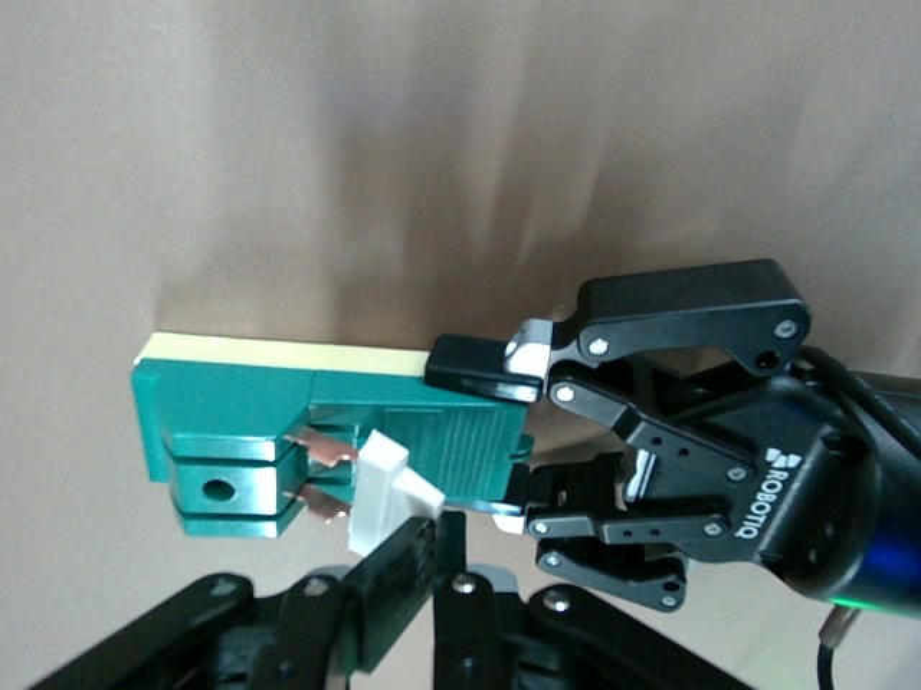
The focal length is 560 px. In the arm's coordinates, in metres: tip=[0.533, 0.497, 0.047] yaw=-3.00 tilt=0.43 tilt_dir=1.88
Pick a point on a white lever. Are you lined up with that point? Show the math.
White lever: at (387, 490)
Where the gripper would land: (424, 488)
Error right in the image ≈ -0.010 m
Error up in the image ≈ 0.024 m
Image right, in the arm's axes = (cos(yaw), sin(yaw)) = (cos(-3.00), sin(-3.00)) = (-0.990, -0.141)
Image up, in the arm's axes = (-sin(yaw), cos(yaw)) = (0.141, -0.990)
Move = error right × image right + error up × image up = -0.010 × (-0.990, -0.141) + 0.024 × (0.141, -0.990) = (0.013, -0.022) m
Target = tip + move = (0.533, 0.497) + (0.013, -0.022) = (0.546, 0.475) m
Distance to move = √(0.013² + (-0.022)²) = 0.026 m
Lined up (within 0.02 m)? 0.026 ≥ 0.02, so no
